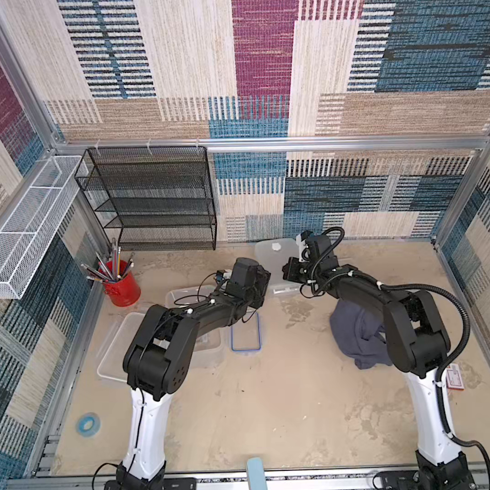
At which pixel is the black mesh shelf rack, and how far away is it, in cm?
(152, 194), 110.4 cm
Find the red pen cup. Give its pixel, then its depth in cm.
(123, 287), 101.2 cm
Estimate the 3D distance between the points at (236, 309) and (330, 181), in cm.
55.5
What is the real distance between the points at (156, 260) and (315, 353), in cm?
62.1
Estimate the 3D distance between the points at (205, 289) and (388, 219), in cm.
68.1
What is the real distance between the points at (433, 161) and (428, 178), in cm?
5.9
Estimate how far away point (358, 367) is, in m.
0.930
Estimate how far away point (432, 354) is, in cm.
60.9
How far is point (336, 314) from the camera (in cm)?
102.9
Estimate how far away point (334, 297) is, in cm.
80.5
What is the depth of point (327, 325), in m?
1.014
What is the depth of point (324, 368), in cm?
93.6
